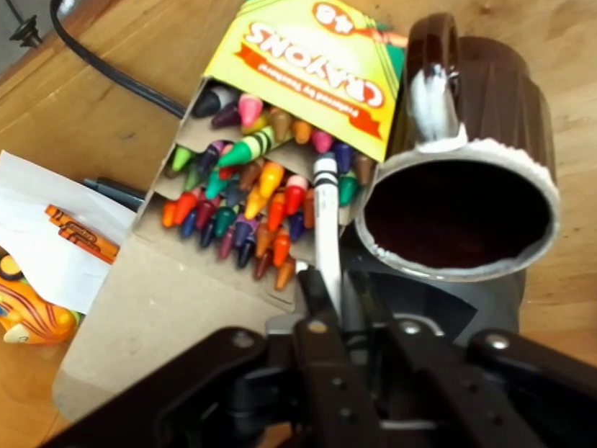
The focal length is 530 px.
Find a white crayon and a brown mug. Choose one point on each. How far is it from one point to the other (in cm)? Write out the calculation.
White crayon: pixel (327, 217), depth ≈ 18.8 cm
Brown mug: pixel (504, 96), depth ≈ 19.7 cm
Offset across the image ≈ 8.1 cm
Depth offset = 19.7 − 18.8 = 0.9 cm
Straight-line distance = √(offset across the image² + depth offset²) = √(8.1² + 0.9²) = 8.1 cm
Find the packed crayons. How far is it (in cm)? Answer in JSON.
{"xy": [267, 185], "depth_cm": 19.9}
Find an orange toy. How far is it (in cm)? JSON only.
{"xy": [19, 305], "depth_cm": 52.7}
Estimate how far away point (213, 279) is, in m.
0.216
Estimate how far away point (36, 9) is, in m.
1.255
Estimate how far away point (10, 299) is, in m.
0.528
